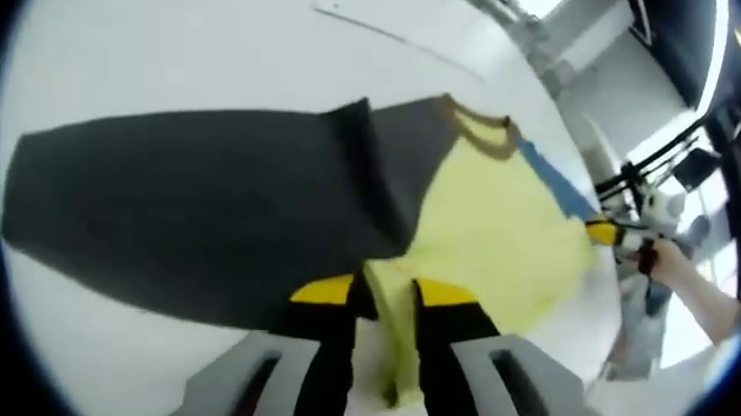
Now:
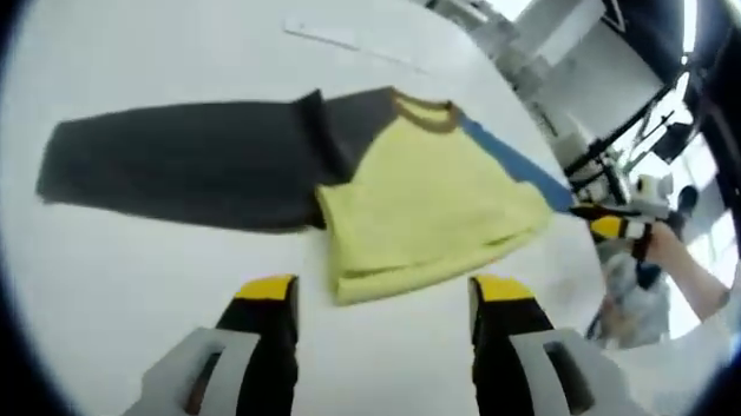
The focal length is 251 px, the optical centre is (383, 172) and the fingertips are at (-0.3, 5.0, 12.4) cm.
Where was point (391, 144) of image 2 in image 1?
[454, 173]
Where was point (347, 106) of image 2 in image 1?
[400, 120]
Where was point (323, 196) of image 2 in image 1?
[374, 272]
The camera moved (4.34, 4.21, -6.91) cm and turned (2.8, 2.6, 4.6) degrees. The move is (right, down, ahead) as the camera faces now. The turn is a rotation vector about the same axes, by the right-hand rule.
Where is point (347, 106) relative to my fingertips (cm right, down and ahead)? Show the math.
Match in image 1: (400, 120)
Lens distortion: small
With the camera's turn undone = (400, 120) rotated by (-2.8, -2.6, -4.6) degrees = (385, 132)
Disparity in x = 385 - 347 = 38 px
Pixels from centre = 385 - 383 = 2 px
Depth = (focal length × move right - pixels from centre × move ahead) / disparity = (251 × 4.34 - 2 × (-6.91)) / 38 = (1089.34 - (-13.82)) / 38 = 1103.16 / 38 = 29.0 cm
Right of the camera ≈ -4.2 cm
Down from the camera ≈ -7.9 cm
Offset = (right, down, depth) - fingertips = (-4.2, -7.9, 29.0) - (-0.3, 5.0, 12.4) = (-3.9, -12.9, 16.6) cm
Between the fingers? no
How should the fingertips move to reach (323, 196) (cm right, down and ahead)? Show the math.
Match in image 1: (374, 272)
Lens distortion: small
With the camera's turn undone = (374, 272) rotated by (-2.8, -2.6, -4.6) degrees = (371, 288)
Disparity in y = 288 - 196 = 92 px
Pixels from centre = 288 - 172 = 116 px
Depth = (focal length × move down - pixels from centre × move ahead) / disparity = (251 × 4.21 - 116 × (-6.91)) / 92 = (1056.71 - (-801.56)) / 92 = 1858.27 / 92 = 20.2 cm
Right of the camera = (x - centre x) × depth / focal length = (323 - 383) × 20.2 / 251 = -4.8 cm
Down from the camera = (y - centre y) × depth / focal length = (196 - 172) × 20.2 / 251 = 1.9 cm
Offset = (right, down, depth) - fingertips = (-4.8, 1.9, 20.2) - (-0.3, 5.0, 12.4) = (-4.5, -3.1, 7.8) cm
Between the fingers? no
